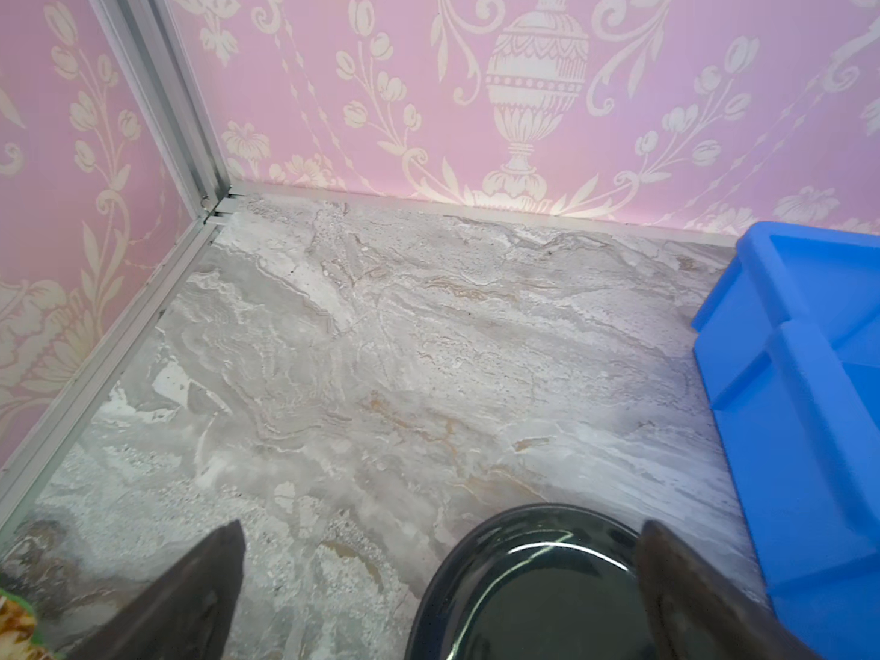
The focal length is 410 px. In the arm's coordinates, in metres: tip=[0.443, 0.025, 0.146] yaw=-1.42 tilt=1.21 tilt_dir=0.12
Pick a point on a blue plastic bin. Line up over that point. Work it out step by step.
Blue plastic bin: pixel (858, 343)
Where the gripper would land: (420, 624)
Error right in the picture ≈ 0.302 m
Error up in the picture ≈ 0.144 m
Picture right, in the arm's axes = (cos(yaw), sin(yaw)) = (cos(-1.42), sin(-1.42)) = (0.150, -0.989)
Picture up, in the arm's axes = (-sin(yaw), cos(yaw)) = (0.989, 0.150)
Move = error right * picture right + error up * picture up = 0.302 * (0.150, -0.989) + 0.144 * (0.989, 0.150) = (0.188, -0.277) m
Target = tip + move = (0.443, 0.025) + (0.188, -0.277) = (0.631, -0.252) m
Length of the move = sqrt(0.188^2 + (-0.277)^2) = 0.335 m
Lined up to begin with (within 0.02 m)? 0.335 >= 0.02, so no
